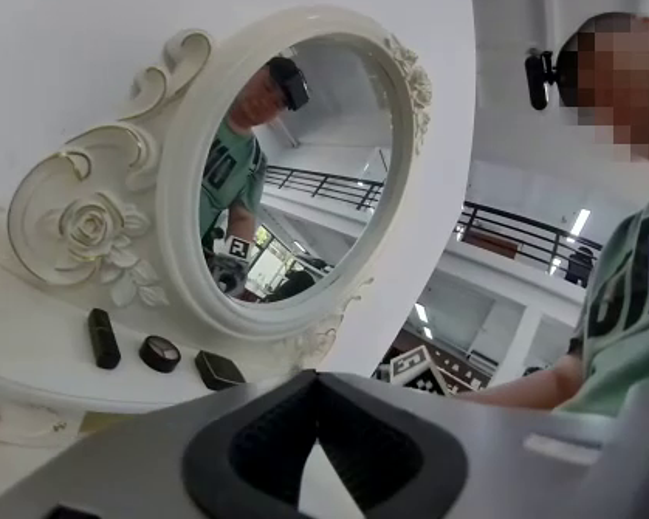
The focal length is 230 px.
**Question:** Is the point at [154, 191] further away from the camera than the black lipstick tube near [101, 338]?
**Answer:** Yes

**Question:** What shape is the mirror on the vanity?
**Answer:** Oval

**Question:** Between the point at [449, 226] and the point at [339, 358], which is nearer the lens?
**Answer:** The point at [339, 358] is closer.

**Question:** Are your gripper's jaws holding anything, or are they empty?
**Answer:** Empty

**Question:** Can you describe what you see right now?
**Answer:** I see a white vanity with an ornate mirror and a few small black items on it, with a person in a green shirt beside it and my gripper in front.

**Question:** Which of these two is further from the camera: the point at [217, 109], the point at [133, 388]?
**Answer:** Farther: the point at [217, 109]

